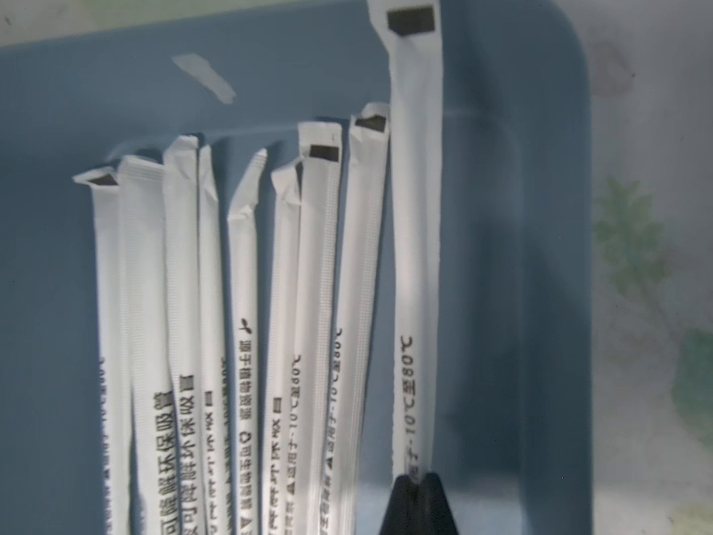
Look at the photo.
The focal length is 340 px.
How far away from the viewer does pixel (222,295) sit?
=> It's roughly 5.6 in from the lens.
For this image, determine the depth of pixel (217,246).
=> The depth is 5.6 in.
Distance of pixel (222,295) relative to pixel (514,455)?
=> Estimated: 4.8 in.
